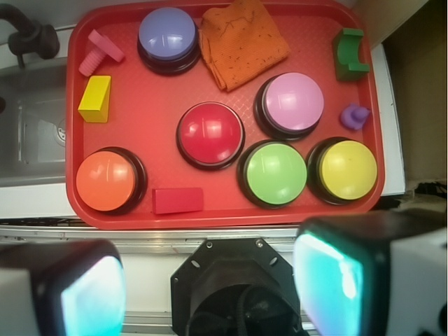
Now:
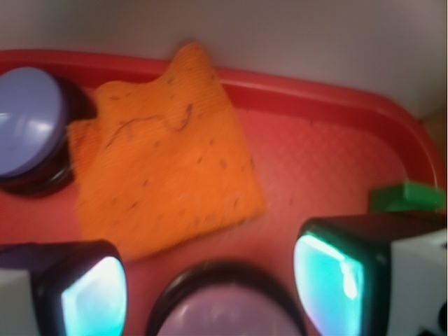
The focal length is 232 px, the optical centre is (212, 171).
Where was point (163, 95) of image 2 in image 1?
[240, 9]
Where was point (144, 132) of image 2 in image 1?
[237, 25]
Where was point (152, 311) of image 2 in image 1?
[253, 104]
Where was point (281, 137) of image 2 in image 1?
[287, 25]
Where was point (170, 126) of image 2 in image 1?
[247, 20]
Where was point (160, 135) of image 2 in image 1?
[244, 25]
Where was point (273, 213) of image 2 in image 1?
[292, 58]
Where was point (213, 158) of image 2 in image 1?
[265, 32]
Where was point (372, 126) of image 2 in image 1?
[328, 13]
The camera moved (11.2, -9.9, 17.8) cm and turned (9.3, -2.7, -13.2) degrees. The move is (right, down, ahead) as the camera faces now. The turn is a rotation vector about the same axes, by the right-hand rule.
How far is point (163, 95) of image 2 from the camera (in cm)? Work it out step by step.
Same point in image 1: (240, 9)
Lens distortion: too large to triangulate
Depth by eye: about 12.0 cm
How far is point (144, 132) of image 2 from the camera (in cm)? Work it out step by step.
Same point in image 1: (237, 25)
Lens distortion: too large to triangulate
Depth by eye: about 11.5 cm
